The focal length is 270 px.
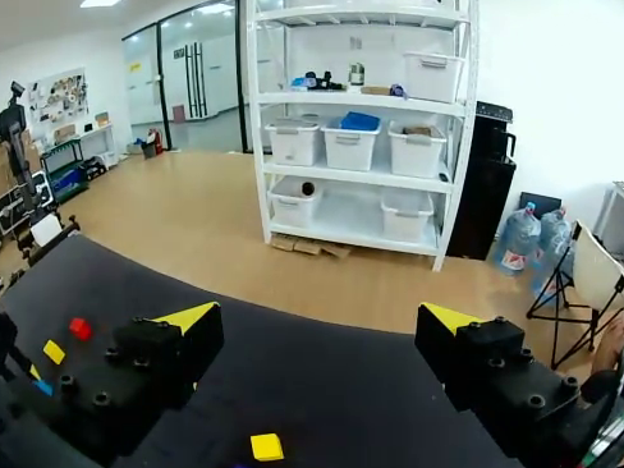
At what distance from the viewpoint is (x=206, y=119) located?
3478 millimetres

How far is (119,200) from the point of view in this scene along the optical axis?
2.501 m

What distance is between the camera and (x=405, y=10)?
871mm

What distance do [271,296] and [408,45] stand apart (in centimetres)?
170.2

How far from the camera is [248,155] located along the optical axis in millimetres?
3440

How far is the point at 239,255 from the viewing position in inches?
68.87

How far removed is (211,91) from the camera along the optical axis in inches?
125.17

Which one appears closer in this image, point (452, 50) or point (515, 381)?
point (515, 381)

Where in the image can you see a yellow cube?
(267, 446)

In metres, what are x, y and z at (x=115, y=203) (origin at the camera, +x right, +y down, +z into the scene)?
(-2.206, -0.281, 2.433)

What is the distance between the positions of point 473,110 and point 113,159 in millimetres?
4791

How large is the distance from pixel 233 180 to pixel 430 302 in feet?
7.385

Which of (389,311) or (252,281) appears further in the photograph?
(252,281)

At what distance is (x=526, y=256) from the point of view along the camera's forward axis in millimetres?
1313

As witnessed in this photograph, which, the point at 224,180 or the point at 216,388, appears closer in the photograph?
the point at 216,388

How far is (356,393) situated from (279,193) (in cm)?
143.6

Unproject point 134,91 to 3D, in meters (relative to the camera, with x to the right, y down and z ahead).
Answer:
(-3.094, -2.336, 3.410)

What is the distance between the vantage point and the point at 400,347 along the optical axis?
372 millimetres
